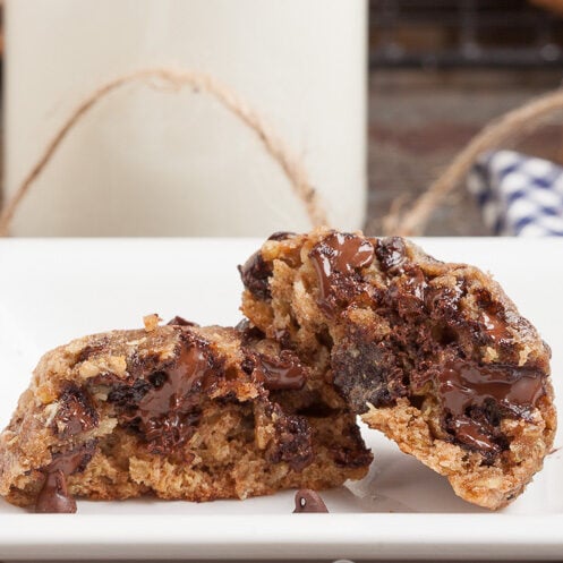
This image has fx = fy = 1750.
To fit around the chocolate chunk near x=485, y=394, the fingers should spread two centimetres.
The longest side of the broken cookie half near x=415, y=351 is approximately seven centimetres.
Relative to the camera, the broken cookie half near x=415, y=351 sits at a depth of thirty-seven centimetres.
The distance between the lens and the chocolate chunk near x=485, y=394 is thirty-six centimetres.
